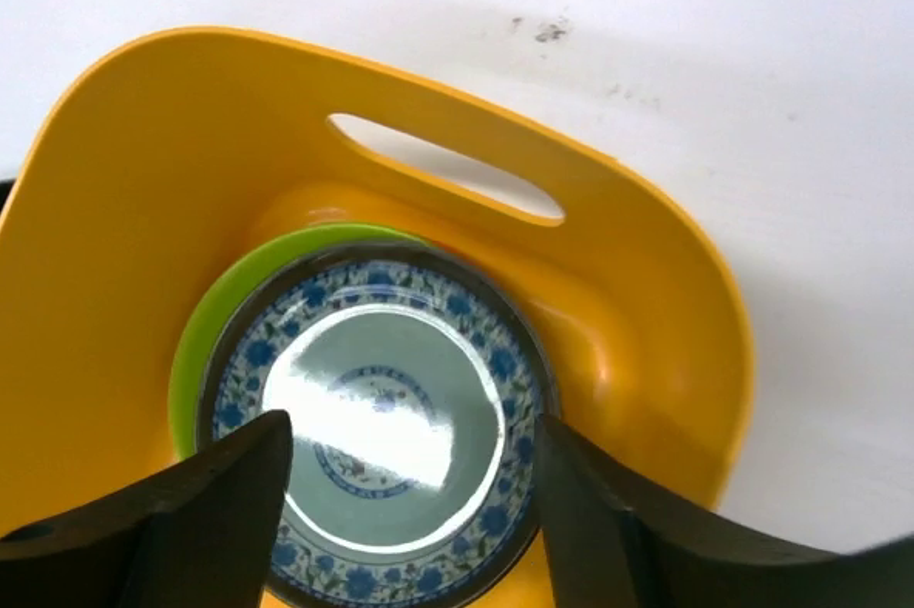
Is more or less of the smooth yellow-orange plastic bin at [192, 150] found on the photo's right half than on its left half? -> less
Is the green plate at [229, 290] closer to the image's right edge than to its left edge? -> no
